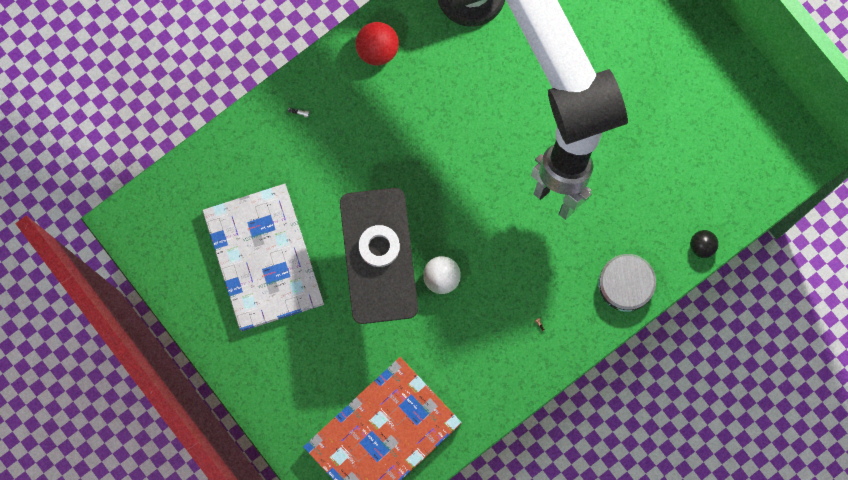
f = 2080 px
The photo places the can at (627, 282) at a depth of 10 ft.
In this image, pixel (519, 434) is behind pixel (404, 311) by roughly 3 ft.
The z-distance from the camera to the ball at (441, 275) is 10 ft.
